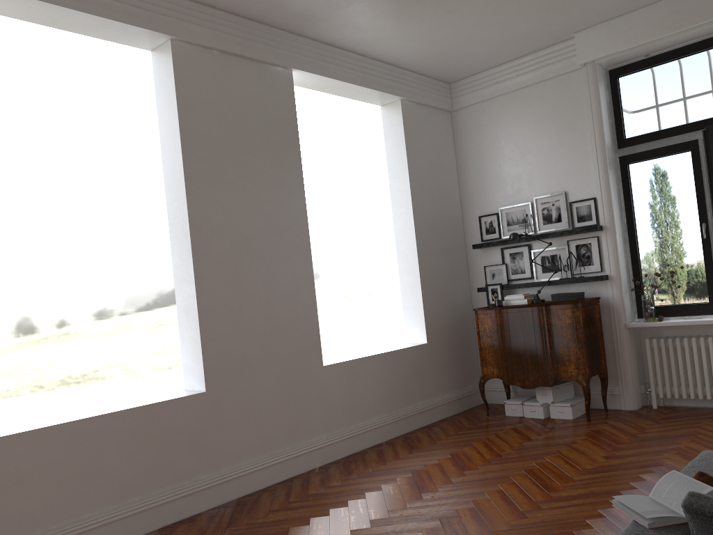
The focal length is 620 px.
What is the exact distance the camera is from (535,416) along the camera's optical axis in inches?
258

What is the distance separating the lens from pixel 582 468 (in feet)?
15.4

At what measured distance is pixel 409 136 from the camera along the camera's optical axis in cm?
705

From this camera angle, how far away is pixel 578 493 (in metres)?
4.18

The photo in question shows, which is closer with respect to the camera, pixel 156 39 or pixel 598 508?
pixel 598 508

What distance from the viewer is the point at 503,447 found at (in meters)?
5.53

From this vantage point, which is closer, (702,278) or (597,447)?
(597,447)

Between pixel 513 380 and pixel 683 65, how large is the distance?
363cm

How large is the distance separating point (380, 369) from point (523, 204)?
2.58m

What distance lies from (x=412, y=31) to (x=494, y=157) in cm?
198

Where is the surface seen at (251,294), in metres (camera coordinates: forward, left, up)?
(5.19, 0.88, -0.11)

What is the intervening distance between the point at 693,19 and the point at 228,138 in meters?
4.42

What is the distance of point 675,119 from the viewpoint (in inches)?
247

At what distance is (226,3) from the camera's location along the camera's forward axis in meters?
5.07

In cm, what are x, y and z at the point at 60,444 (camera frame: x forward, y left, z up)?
(396, 190, -105)

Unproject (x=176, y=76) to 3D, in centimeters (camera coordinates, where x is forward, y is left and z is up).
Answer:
(485, 141, 160)

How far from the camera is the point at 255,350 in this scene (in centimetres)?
517

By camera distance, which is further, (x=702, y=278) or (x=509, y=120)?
(x=509, y=120)

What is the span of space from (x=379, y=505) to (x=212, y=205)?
2638 millimetres

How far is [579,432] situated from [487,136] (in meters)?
3.60

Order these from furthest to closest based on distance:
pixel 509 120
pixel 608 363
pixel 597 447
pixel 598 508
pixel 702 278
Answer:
1. pixel 509 120
2. pixel 608 363
3. pixel 702 278
4. pixel 597 447
5. pixel 598 508

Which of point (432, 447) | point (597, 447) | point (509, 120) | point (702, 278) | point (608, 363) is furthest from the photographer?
point (509, 120)

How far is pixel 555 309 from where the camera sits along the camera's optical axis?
20.6 ft
